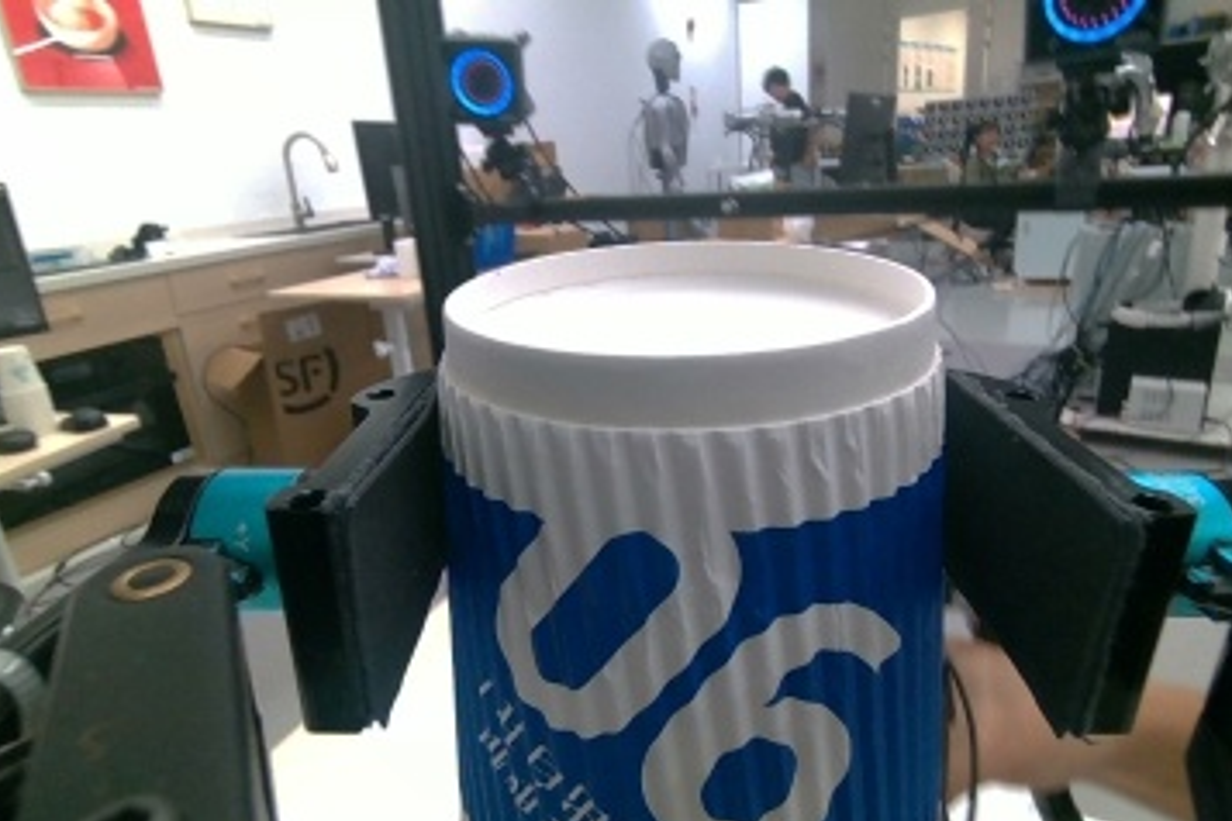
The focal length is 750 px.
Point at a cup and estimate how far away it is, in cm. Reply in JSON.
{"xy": [688, 429], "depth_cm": 7.0}
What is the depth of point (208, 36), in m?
3.184
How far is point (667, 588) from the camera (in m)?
0.073
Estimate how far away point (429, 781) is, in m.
0.567
